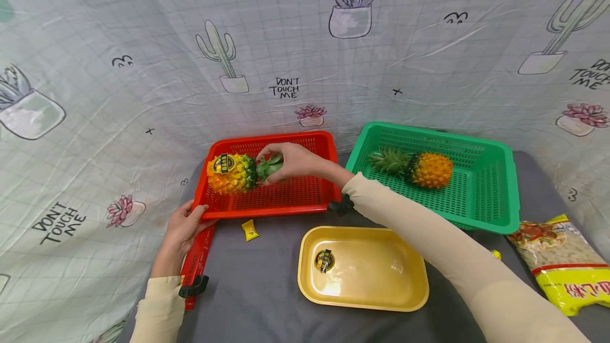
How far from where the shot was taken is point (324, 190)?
2.063 feet

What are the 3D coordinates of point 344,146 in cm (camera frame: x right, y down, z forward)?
(11.7, -9.4, 70.5)

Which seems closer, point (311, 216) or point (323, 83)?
point (323, 83)

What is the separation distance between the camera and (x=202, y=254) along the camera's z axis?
0.539 m

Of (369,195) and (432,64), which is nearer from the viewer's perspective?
(369,195)

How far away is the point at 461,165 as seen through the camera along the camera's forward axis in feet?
2.073

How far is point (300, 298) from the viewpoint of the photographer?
0.472 meters

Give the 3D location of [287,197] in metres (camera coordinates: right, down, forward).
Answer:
(-0.056, 0.075, 0.629)

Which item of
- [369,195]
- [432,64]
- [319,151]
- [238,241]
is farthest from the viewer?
[319,151]

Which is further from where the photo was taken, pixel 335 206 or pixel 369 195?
pixel 335 206

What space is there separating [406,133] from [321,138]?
0.793 feet

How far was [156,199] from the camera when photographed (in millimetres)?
572

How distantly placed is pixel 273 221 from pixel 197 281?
21.2 cm

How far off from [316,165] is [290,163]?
0.180 feet

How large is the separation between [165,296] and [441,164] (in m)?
0.641

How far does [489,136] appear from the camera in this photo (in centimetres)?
61.1

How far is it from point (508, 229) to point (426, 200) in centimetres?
18.1

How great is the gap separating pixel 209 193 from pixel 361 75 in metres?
0.490

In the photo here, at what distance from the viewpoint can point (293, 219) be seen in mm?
580

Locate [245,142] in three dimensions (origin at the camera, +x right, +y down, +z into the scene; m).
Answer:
(-0.184, -0.101, 0.663)

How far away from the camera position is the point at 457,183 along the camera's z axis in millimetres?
598

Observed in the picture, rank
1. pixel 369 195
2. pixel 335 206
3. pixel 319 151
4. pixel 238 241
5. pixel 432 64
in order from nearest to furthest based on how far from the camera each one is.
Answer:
pixel 369 195 < pixel 335 206 < pixel 432 64 < pixel 238 241 < pixel 319 151

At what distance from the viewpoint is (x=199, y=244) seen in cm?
54.1
